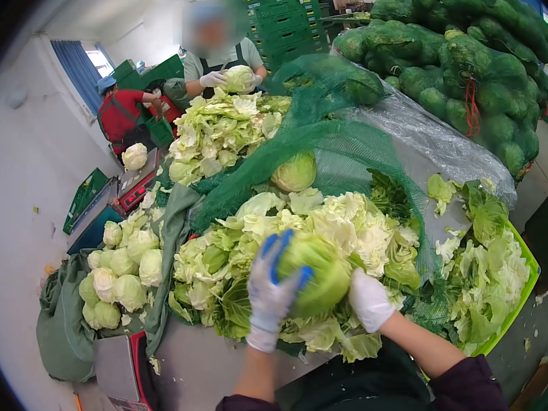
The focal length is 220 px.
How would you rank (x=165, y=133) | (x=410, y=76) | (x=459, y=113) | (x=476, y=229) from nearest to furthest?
(x=476, y=229) < (x=459, y=113) < (x=410, y=76) < (x=165, y=133)

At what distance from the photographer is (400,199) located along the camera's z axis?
51.9cm

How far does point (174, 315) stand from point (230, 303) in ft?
0.82

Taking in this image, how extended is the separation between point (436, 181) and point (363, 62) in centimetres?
84.5

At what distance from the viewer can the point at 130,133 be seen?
134.4cm

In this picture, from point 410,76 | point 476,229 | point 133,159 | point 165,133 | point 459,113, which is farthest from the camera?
point 165,133

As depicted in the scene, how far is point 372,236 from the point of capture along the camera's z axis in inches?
17.78

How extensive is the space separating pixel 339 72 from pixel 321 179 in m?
0.68

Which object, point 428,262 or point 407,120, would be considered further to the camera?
point 407,120

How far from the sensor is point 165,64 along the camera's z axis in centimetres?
229.8

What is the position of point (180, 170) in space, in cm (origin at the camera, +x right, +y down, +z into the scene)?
(-39.5, -15.0, 83.6)

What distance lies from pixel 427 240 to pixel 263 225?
0.41m

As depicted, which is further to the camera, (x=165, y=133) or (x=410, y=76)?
(x=165, y=133)

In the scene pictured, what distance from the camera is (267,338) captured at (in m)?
0.31

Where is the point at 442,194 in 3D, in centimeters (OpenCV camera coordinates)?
(50.7, -4.0, 50.6)

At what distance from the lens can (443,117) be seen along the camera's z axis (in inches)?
25.00

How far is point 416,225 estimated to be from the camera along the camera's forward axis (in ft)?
1.59

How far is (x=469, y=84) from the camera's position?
16.89 inches

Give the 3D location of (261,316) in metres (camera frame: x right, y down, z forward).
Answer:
(-0.023, 0.180, 0.319)

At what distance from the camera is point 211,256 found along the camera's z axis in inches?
21.80

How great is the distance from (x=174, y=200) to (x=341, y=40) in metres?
1.26

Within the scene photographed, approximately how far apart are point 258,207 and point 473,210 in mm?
641
